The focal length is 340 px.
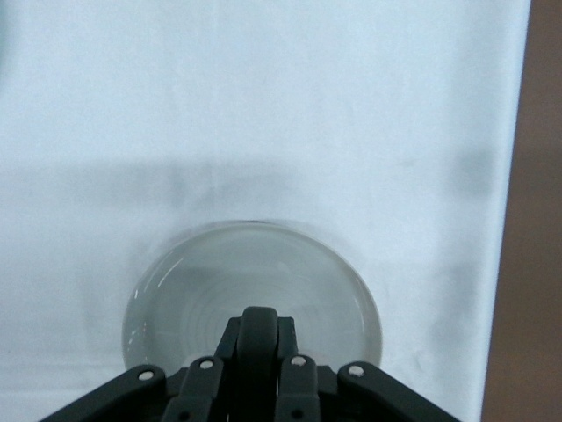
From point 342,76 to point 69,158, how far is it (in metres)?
0.194

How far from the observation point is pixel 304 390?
9.8 centimetres

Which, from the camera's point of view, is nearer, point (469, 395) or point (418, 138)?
point (418, 138)

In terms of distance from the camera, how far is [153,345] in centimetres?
24.7

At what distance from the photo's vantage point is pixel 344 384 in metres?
0.106

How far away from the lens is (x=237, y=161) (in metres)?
0.233

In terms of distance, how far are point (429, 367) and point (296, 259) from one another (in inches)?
5.33

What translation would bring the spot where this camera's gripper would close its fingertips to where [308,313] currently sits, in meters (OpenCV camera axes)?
(0.029, 0.013, 0.081)

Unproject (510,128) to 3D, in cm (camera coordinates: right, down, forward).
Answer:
(15.3, -5.6, 22.6)

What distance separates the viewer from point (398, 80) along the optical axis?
22.2 centimetres

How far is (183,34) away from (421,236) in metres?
0.211

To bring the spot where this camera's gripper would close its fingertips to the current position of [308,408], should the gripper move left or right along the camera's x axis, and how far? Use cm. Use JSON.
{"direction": "right", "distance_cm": 1.7}

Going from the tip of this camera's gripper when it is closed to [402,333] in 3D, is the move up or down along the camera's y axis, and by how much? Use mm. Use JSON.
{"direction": "down", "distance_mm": 31}

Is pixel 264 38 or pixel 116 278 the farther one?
pixel 116 278

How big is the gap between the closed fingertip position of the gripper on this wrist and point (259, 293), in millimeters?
79

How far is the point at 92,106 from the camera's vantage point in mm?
228

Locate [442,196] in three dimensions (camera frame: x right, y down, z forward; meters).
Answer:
(0.110, -0.011, 0.235)

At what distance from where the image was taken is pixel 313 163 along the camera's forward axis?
23.2cm

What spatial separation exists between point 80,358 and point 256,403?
21.3cm

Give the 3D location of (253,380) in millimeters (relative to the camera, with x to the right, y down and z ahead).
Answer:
(-11, 59, 119)

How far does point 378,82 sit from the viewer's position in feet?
0.730

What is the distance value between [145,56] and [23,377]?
0.261m

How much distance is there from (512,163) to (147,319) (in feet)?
0.908

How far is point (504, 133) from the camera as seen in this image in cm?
22.7
